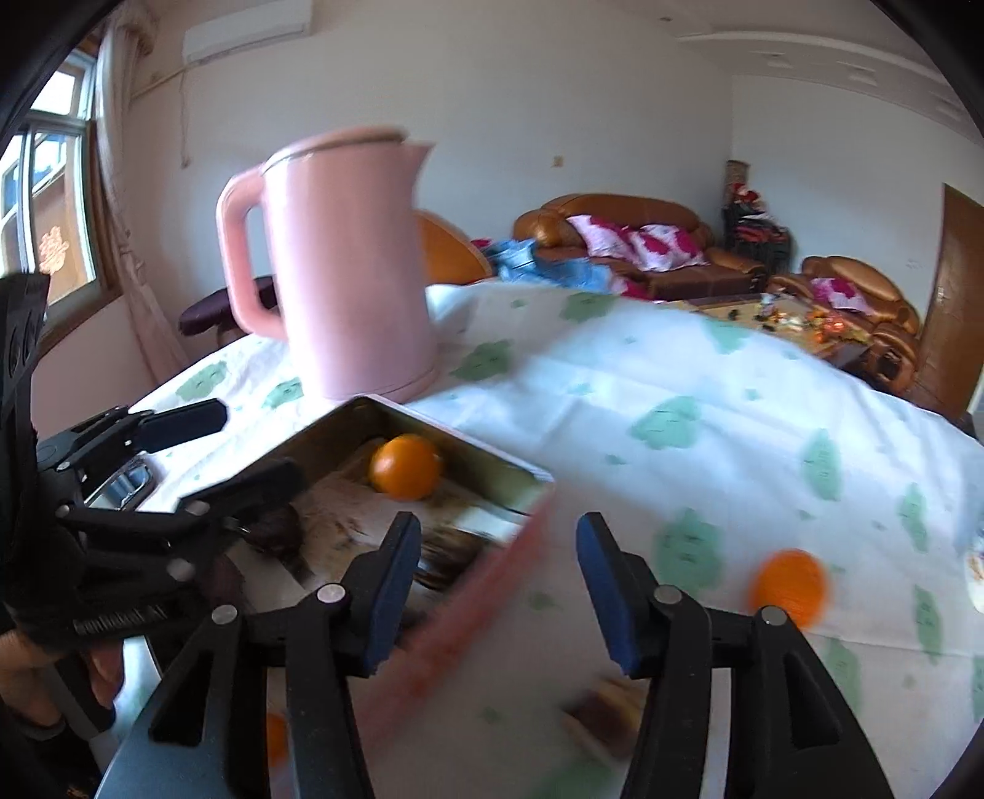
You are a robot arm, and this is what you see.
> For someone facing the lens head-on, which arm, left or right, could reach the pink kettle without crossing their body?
right
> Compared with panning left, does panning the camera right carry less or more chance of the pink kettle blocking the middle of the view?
less
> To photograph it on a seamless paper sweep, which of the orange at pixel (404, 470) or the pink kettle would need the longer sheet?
the pink kettle
